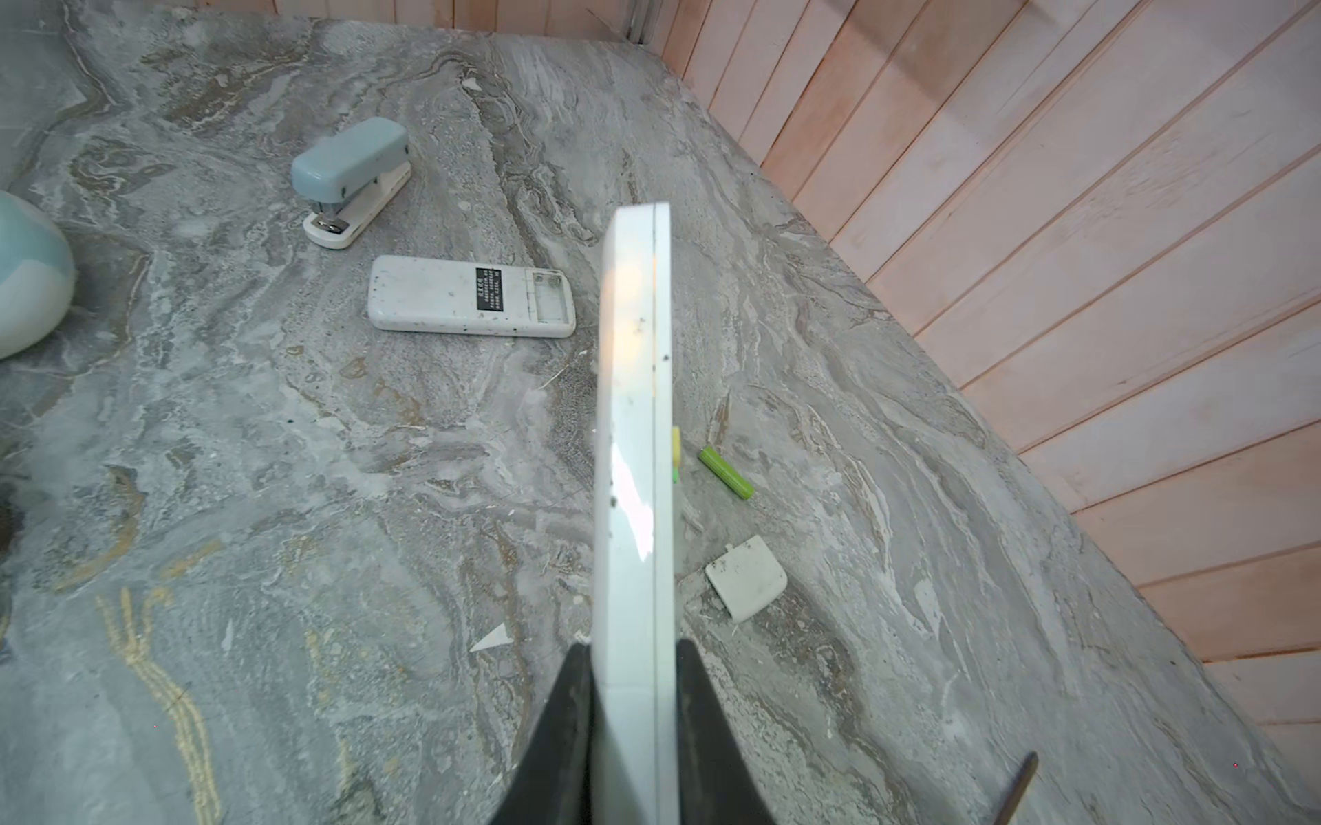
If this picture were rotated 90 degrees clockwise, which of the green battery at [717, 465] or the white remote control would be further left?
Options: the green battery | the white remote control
the green battery
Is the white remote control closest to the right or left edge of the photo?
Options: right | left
left
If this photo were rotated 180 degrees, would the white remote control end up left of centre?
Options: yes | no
no
